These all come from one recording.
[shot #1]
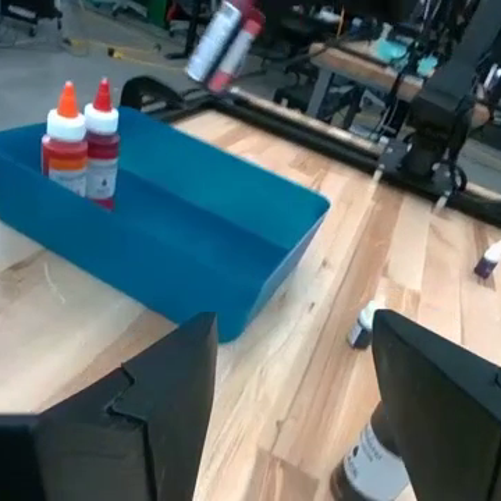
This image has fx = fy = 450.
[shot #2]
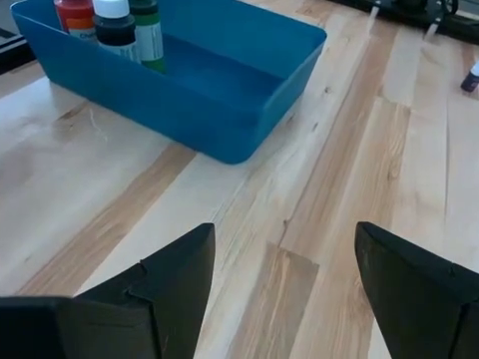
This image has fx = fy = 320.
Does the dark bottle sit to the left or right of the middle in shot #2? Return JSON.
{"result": "left"}

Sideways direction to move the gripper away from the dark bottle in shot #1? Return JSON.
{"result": "left"}

